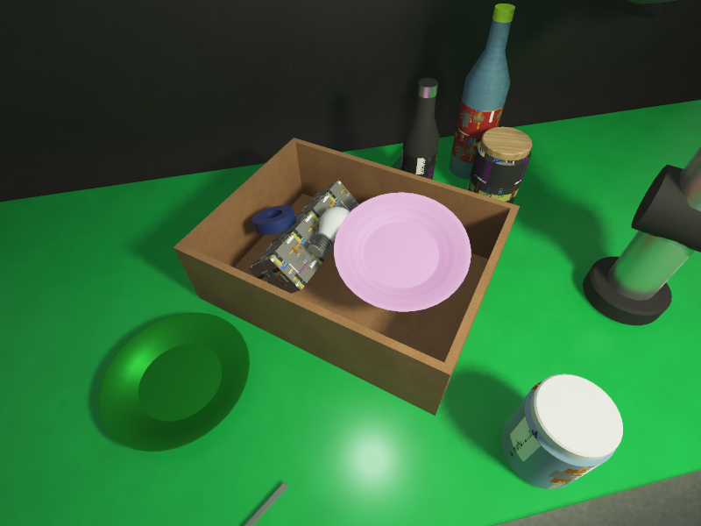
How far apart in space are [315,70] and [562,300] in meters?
0.658

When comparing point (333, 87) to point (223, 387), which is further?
point (333, 87)

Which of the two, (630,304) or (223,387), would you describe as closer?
(223,387)

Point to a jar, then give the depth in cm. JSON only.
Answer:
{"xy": [500, 163], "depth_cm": 68.3}

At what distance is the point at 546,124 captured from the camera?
962 millimetres

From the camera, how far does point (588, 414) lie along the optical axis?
0.405 metres

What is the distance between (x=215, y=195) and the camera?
2.694ft

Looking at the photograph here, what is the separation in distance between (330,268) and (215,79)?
0.479m

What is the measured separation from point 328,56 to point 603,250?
646 millimetres

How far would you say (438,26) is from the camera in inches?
33.65

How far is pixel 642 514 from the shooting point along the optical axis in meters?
1.154

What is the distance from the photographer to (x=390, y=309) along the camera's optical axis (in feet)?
1.747

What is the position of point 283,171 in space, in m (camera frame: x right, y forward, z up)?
(-0.118, 0.725, 0.162)

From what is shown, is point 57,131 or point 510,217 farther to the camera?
point 57,131

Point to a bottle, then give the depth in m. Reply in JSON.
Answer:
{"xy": [421, 133], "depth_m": 0.667}

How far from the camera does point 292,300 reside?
505mm

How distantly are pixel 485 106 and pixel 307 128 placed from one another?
42.0cm

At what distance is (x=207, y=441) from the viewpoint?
1.688 feet

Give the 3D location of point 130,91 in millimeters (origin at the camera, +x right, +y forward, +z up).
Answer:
(-439, 821, 343)
